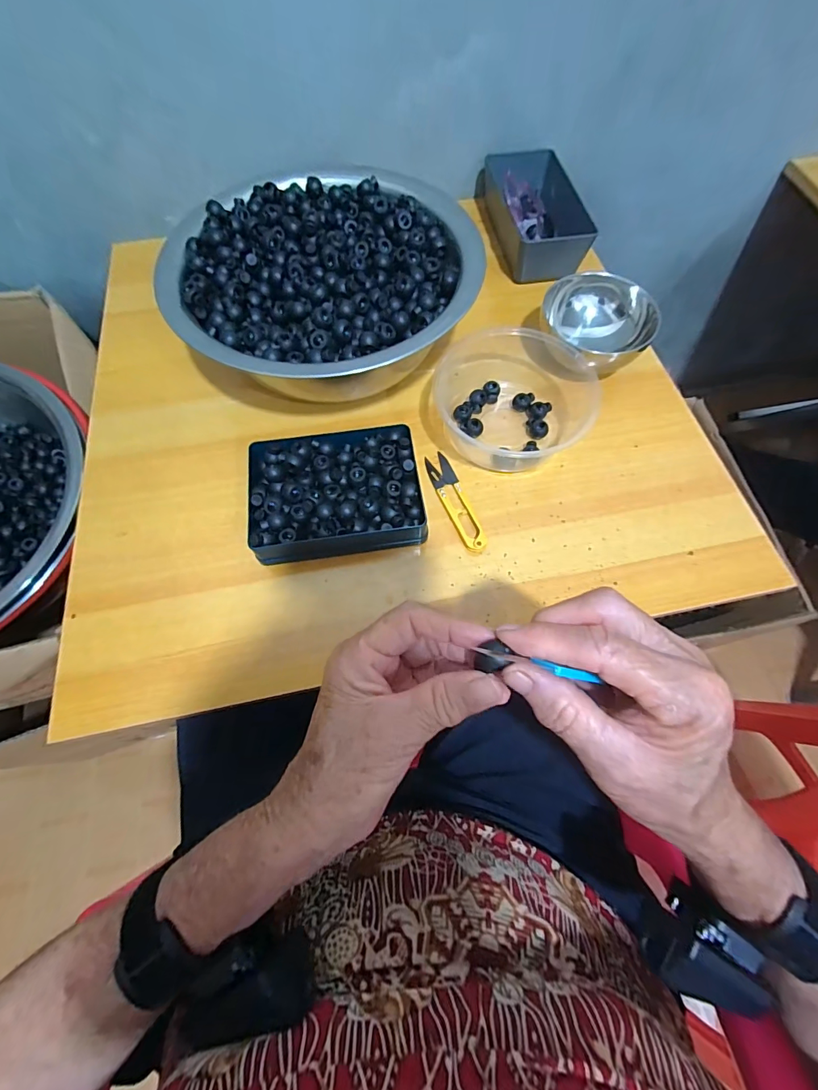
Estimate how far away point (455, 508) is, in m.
0.378
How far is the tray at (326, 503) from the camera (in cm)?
36.8
